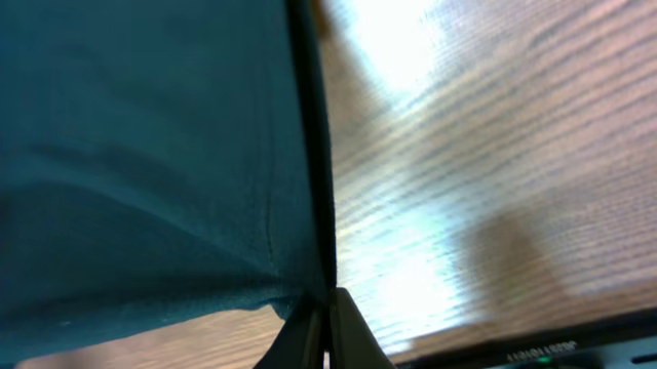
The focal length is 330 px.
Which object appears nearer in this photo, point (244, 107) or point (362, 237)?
point (244, 107)

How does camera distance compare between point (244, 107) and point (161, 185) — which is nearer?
point (244, 107)

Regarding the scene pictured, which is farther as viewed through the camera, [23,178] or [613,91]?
[23,178]

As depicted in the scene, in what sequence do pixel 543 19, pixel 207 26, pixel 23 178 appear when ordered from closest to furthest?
1. pixel 543 19
2. pixel 207 26
3. pixel 23 178

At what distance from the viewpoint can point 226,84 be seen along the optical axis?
23.3 cm

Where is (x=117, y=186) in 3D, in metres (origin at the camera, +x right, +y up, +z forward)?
(-0.175, -0.003, 0.279)

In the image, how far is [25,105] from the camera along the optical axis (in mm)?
266

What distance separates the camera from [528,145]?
0.706 feet

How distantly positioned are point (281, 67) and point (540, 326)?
25.5 cm

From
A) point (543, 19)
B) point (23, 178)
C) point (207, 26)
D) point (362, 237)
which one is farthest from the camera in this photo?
point (23, 178)

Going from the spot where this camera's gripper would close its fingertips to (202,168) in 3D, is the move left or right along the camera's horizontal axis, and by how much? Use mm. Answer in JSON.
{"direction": "left", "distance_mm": 95}

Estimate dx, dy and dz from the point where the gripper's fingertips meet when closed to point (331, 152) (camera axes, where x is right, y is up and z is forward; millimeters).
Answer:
(4, 57, 152)

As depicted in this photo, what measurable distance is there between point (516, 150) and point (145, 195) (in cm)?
28.4

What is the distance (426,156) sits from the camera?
233mm

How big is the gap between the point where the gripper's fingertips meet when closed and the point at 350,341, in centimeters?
3.4

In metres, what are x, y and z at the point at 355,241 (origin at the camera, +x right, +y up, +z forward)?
(0.024, -0.047, 0.265)

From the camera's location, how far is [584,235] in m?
0.22

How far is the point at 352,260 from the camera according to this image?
0.887 ft

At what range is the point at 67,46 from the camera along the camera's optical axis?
9.65 inches

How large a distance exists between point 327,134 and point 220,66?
8.8 cm

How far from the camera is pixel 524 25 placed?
19.7 cm

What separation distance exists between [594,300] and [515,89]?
0.16 m

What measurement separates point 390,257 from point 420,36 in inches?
6.33

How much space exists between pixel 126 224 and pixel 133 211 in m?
0.01

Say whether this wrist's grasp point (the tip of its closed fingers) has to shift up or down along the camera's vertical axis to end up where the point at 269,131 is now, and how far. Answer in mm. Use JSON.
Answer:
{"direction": "up", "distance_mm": 71}

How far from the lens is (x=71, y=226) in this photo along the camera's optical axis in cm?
29.6

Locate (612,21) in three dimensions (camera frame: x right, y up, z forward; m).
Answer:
(0.162, 0.092, 0.187)
